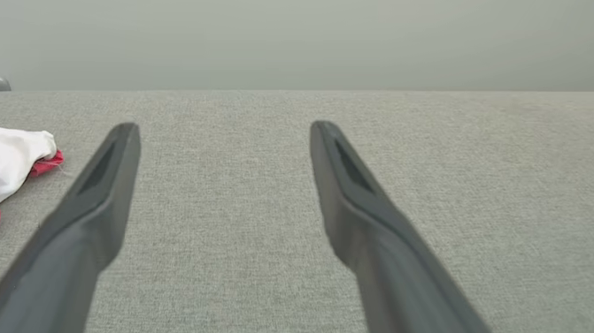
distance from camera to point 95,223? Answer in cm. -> ~7 cm
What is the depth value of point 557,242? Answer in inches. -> ~13 in
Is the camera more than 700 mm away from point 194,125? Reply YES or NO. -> NO
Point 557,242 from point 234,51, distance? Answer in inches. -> ~19 in
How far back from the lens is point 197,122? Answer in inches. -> ~15 in
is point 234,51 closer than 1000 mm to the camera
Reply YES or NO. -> YES
